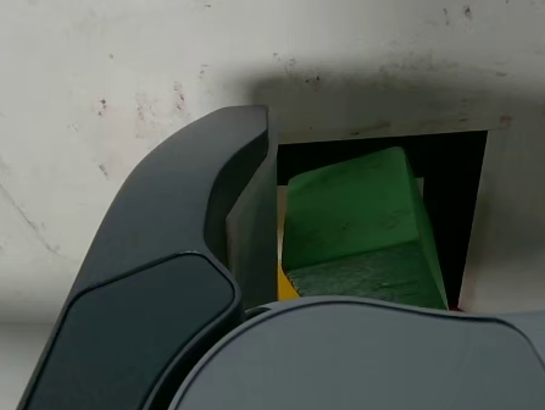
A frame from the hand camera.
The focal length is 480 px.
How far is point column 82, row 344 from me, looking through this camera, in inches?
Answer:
2.6 in
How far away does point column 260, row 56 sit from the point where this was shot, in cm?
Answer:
13.4 cm
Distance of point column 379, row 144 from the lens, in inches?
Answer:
6.1 in
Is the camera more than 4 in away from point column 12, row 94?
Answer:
Yes
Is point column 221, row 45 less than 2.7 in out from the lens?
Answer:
No
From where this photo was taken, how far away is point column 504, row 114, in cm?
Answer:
14.3 cm
